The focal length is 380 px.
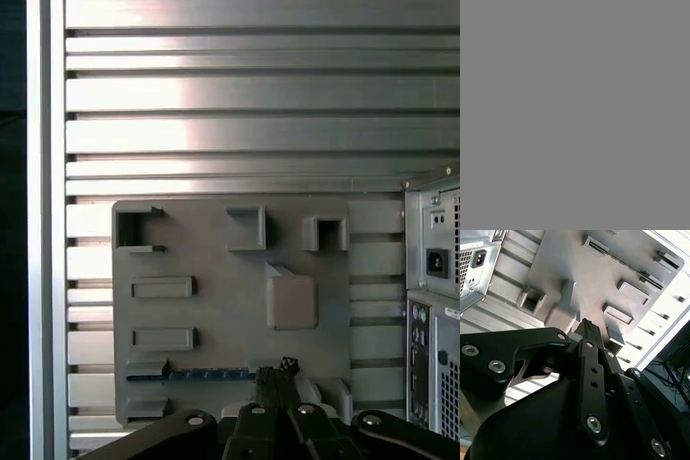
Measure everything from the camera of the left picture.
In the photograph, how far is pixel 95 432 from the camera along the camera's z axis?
1.176 feet

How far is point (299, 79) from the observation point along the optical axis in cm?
35.9

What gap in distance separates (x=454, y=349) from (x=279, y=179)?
7.88 inches

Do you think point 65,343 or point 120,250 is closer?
point 120,250

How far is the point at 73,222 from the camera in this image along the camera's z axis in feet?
1.20

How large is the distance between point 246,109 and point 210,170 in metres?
0.07

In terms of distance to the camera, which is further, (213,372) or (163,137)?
(163,137)

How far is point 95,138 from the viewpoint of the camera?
1.204 feet

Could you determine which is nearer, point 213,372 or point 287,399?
point 287,399

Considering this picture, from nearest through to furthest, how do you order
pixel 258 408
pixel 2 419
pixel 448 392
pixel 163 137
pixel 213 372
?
pixel 258 408 → pixel 448 392 → pixel 213 372 → pixel 163 137 → pixel 2 419

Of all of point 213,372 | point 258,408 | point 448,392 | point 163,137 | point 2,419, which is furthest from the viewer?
point 2,419

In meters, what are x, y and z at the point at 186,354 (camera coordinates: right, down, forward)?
(-0.040, 0.114, 0.351)

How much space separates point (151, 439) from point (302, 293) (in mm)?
132

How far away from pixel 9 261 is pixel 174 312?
107.0 cm

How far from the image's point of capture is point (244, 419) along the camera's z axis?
0.10m

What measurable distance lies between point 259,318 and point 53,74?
11.93 inches

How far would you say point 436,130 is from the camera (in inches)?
13.84

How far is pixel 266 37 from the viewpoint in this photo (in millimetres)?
362

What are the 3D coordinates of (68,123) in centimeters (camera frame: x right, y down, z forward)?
(-15.3, -10.1, 36.9)

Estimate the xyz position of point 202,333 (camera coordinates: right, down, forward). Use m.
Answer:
(-0.025, 0.096, 0.350)

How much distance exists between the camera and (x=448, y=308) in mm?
266

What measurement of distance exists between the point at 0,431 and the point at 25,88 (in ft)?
3.54

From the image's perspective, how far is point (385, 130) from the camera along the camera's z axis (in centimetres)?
35.4
